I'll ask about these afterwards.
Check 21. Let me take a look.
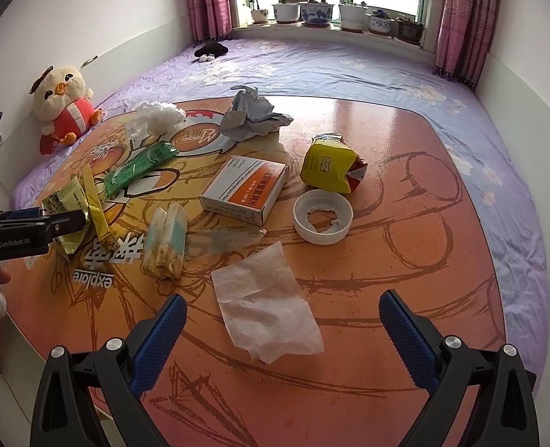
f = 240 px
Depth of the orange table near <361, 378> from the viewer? About 9.9 cm from the camera.
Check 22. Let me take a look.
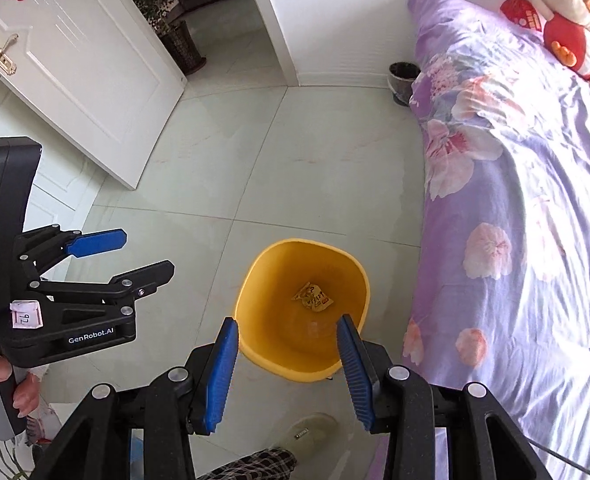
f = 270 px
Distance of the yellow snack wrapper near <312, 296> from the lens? Its depth is about 62.3 cm.
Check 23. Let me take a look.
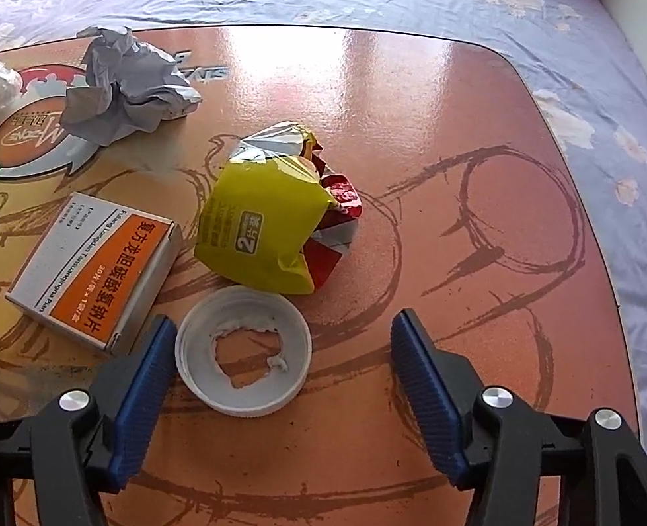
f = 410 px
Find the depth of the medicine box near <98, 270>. Looks like 11.6 cm.
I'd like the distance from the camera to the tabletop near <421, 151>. Maybe 17.6 cm.
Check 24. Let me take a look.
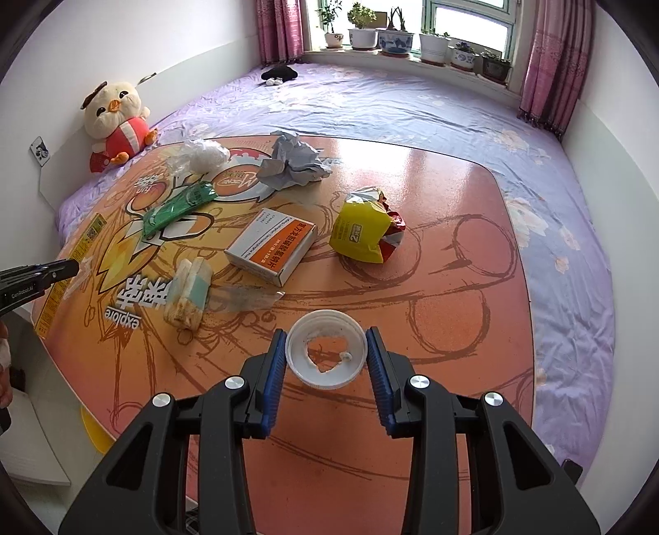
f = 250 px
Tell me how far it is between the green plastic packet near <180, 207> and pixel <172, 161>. Estimated: 7.9 cm.
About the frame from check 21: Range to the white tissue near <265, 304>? Approximately 12.5 cm.
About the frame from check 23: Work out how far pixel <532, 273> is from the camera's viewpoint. Depth: 14.5 cm.
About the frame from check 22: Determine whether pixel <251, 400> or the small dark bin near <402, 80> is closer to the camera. It's pixel <251, 400>.
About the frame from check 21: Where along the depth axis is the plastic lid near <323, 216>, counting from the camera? 16.4 cm, roughly.
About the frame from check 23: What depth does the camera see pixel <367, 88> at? It's 20.0 cm away.
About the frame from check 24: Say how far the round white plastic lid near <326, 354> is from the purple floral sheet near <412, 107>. Around 119.9 cm.
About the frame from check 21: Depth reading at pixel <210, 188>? The depth is 16.8 cm.
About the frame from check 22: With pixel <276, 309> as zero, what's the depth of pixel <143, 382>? Pixel <143, 382> is 21.2 cm farther back.
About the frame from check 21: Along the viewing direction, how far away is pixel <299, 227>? About 14.9 cm.
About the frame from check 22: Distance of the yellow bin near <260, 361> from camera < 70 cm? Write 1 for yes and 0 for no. 1
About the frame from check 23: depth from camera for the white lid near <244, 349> The camera is 12.5 cm from the white lid near <244, 349>.
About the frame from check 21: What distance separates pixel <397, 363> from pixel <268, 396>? Just about 7.2 cm.
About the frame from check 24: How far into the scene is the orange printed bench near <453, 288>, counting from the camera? 16.3 cm or so.
